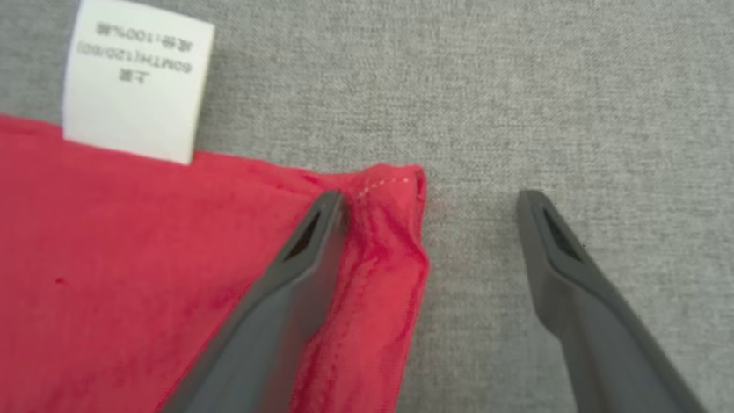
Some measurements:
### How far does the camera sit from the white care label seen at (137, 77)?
approx. 9.8cm

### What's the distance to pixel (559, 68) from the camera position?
approx. 11.4cm

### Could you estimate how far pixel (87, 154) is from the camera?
approx. 10.4cm

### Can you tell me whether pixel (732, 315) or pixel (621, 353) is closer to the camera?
pixel (621, 353)

